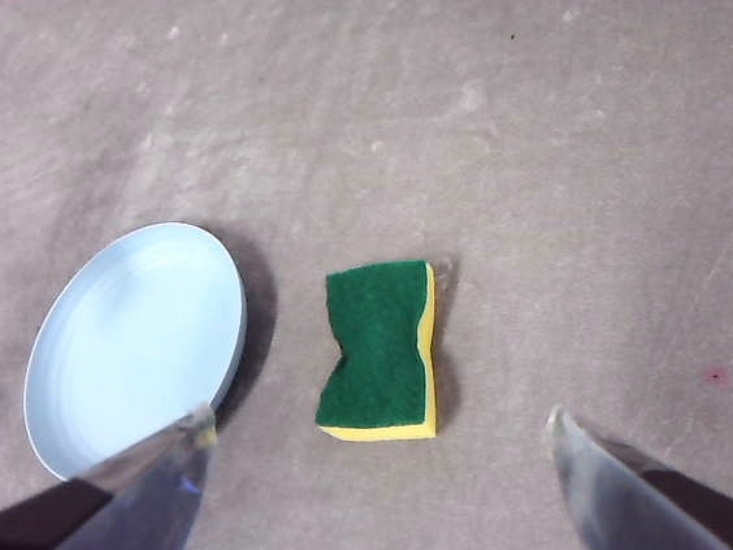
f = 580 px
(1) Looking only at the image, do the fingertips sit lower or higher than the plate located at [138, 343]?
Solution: lower
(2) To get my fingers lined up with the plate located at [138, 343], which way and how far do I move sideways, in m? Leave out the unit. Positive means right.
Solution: -0.189
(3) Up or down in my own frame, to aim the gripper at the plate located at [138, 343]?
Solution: down
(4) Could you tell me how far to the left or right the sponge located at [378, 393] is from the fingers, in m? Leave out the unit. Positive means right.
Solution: -0.003
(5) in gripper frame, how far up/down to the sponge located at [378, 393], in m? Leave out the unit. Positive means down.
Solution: 0.088
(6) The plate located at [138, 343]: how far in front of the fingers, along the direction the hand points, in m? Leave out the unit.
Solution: 0.299
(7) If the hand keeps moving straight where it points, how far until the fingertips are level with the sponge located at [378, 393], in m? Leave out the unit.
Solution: 0.171
